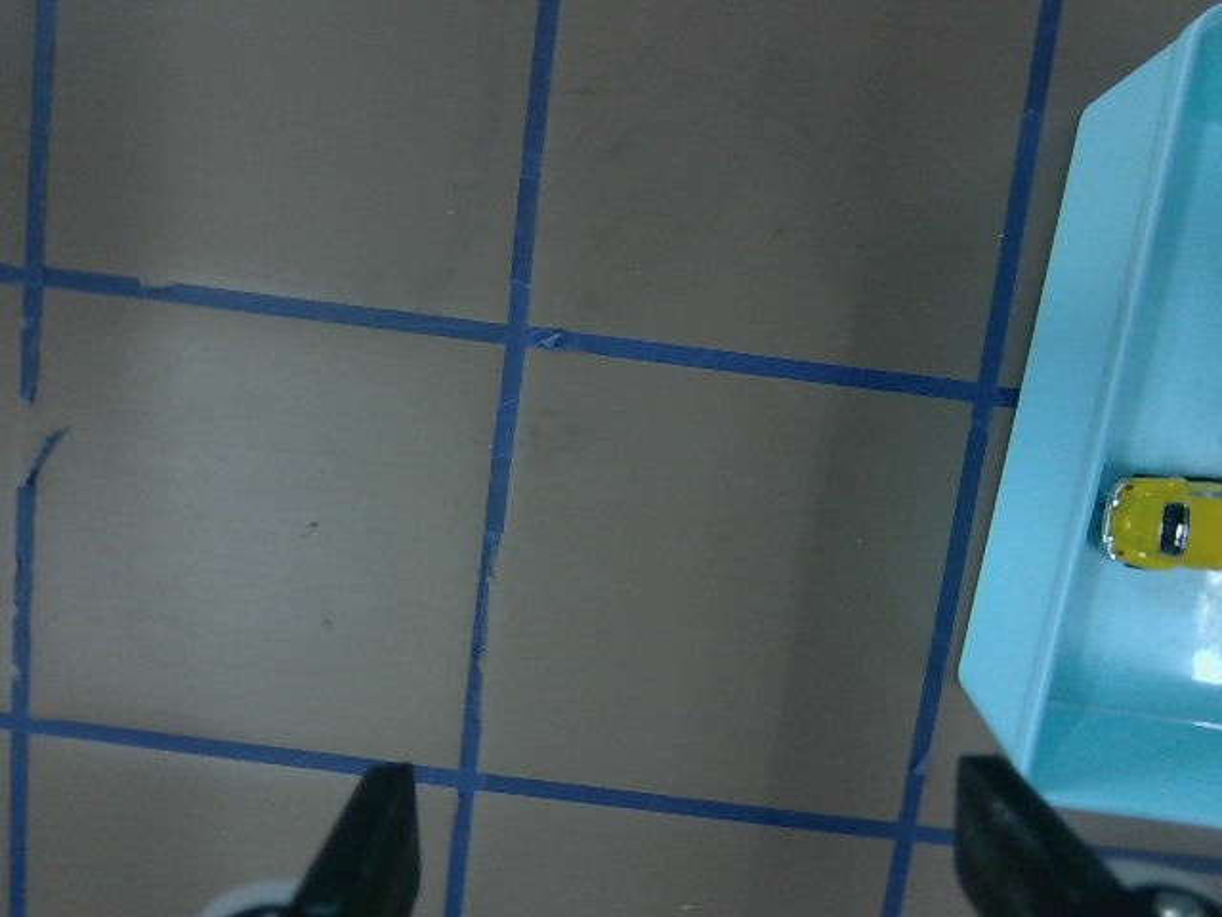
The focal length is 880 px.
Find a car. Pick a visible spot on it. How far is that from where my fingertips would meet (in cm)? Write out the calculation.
Where the fingertips would meet: pixel (682, 784), depth ≈ 16.0 cm
Car: pixel (1159, 520), depth ≈ 42.2 cm
Ahead = object depth − fingertip depth = 42.2 − 16.0 = 26.2 cm
Right of the fingertips ≈ 24.7 cm
Down from the fingertips ≈ -2.7 cm
Distance = √(ahead² + right² + down²) = √(26.2² + 24.7² + (-2.7)²) = 36.1 cm
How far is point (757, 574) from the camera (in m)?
0.462
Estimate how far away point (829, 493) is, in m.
0.455
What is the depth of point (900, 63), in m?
0.424
